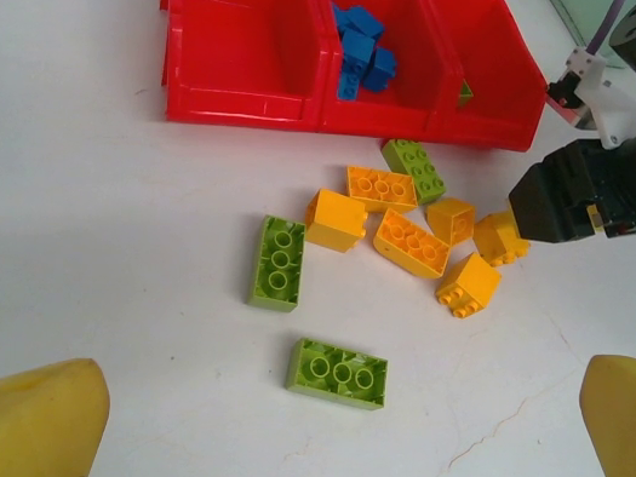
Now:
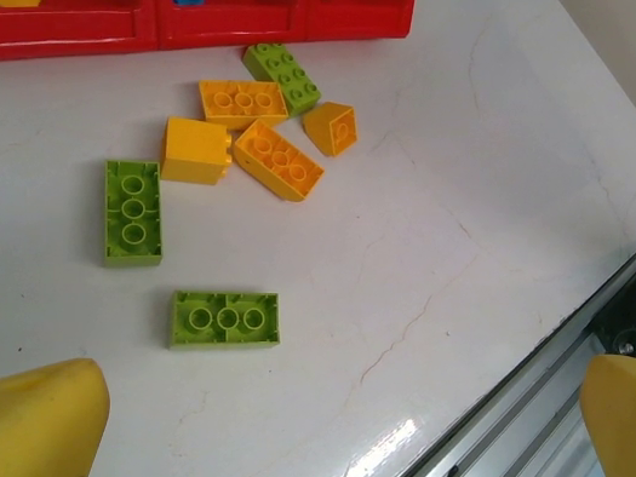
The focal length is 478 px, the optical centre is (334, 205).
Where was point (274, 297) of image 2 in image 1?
[384, 363]
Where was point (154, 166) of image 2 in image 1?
[302, 227]
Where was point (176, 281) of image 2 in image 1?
[303, 329]
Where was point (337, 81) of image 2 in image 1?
[459, 181]
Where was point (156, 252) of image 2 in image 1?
[292, 300]
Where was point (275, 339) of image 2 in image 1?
[380, 402]
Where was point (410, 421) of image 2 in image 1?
out of view
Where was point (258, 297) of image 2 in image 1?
[371, 360]
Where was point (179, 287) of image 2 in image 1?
[306, 335]
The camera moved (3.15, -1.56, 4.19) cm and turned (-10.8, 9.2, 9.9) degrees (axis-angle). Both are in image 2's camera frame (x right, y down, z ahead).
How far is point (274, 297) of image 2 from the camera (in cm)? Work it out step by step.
Match in image 1: (384, 363)
Lens distortion: small
Without the rotation = (384, 363) rotated by (10.8, -9.2, -9.9) degrees = (324, 264)
Parallax in x = 324 - 274 = 50 px
Pixels from centre = 324 - 334 = -10 px
Depth = (focal length * move right - pixels from centre * move ahead) / parallax = (478 * 3.15 - (-10) * 4.19) / 50 = (1505.7 - (-41.9)) / 50 = 1547.6 / 50 = 31.0 cm
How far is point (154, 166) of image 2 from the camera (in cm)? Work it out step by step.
Match in image 1: (302, 227)
Lens distortion: small
Without the rotation = (302, 227) rotated by (10.8, -9.2, -9.9) degrees = (219, 148)
Parallax in x = 219 - 154 = 65 px
Pixels from centre = 219 - 334 = -115 px
Depth = (focal length * move right - pixels from centre * move ahead) / parallax = (478 * 3.15 - (-115) * 4.19) / 65 = (1505.7 - (-481.85)) / 65 = 1987.55 / 65 = 30.6 cm
